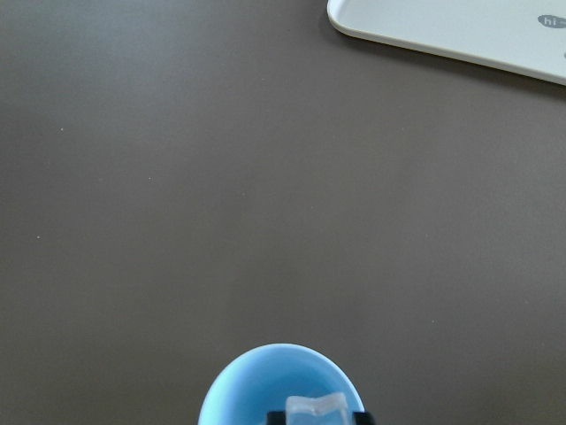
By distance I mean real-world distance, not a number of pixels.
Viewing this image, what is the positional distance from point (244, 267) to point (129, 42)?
0.278 m

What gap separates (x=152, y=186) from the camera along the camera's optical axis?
34.2 cm

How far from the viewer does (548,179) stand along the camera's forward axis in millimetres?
308

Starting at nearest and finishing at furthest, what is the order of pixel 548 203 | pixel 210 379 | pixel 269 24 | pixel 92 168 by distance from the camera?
pixel 210 379, pixel 548 203, pixel 92 168, pixel 269 24

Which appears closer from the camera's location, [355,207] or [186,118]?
[355,207]

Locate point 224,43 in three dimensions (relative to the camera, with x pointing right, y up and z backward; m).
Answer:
(-0.059, 0.166, -0.406)

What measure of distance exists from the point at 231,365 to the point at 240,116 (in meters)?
0.231

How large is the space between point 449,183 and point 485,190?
2.7 centimetres

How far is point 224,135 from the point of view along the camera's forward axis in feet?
1.173

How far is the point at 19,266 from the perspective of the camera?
0.322 m

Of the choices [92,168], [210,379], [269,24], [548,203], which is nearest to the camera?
[210,379]

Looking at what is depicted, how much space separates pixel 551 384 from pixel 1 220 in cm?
42.4

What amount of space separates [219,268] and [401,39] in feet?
0.853

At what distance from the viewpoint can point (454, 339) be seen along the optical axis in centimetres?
26.7

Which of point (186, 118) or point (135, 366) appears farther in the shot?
point (186, 118)

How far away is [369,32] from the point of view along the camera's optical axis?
1.243ft

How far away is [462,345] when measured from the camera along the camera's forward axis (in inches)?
10.44

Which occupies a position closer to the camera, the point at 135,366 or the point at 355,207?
the point at 135,366

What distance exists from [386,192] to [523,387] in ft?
0.511

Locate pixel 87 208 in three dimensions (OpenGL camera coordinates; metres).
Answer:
(-0.163, 0.002, -0.339)

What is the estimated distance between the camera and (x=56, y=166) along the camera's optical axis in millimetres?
362

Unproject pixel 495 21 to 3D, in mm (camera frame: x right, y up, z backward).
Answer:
(197, 176, -379)

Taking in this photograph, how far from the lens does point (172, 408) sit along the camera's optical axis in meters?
0.266
